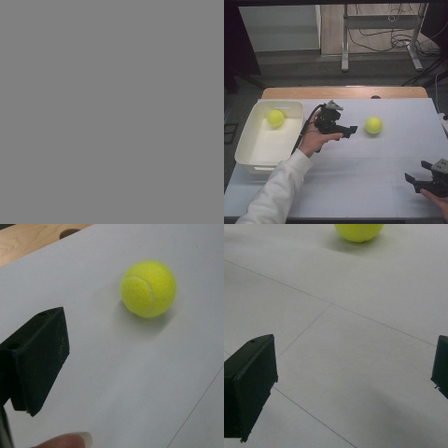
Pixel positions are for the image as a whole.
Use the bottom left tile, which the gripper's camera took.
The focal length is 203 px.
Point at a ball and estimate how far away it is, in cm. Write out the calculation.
Position in the image: (148, 289)
Edge pixels: (148, 261), (148, 317)
Apparent span = 317 − 261 = 56 px
True span ≈ 6.4 cm
Distance from the camera = focal length × true span ÷ apparent span = 203 × 6.4 ÷ 56 = 23.2 cm
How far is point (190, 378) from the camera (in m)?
0.230
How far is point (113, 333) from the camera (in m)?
0.243
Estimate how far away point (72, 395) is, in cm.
20.1
